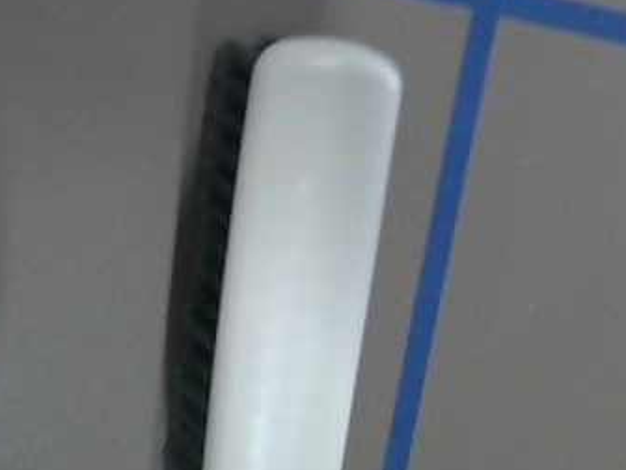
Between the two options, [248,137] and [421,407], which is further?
[421,407]

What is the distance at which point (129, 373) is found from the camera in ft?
0.851

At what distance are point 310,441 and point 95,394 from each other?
73 millimetres

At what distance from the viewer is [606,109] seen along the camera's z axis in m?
0.311

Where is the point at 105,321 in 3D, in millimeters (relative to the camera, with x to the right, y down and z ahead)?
(-62, 26, 254)

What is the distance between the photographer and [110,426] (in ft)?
0.853

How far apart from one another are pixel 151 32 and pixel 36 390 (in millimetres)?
109

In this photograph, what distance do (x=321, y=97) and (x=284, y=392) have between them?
0.243ft

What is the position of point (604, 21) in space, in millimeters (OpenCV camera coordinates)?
(99, -72, 303)

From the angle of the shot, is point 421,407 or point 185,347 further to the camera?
point 421,407

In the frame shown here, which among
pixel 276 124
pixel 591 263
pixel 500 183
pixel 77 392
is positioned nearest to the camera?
pixel 276 124

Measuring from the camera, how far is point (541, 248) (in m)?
0.311

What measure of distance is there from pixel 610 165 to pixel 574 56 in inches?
1.66

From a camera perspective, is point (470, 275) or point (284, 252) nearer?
point (284, 252)

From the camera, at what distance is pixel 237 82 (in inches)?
10.10

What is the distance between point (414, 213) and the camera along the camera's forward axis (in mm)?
289

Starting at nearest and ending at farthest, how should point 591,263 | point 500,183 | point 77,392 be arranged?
point 77,392 → point 500,183 → point 591,263

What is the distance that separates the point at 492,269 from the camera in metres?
0.305

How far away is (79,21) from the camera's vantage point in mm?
236

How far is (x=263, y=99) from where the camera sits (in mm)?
205

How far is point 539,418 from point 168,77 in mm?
188

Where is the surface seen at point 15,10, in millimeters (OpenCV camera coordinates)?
(-78, -59, 230)

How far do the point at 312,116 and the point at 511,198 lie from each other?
117 millimetres
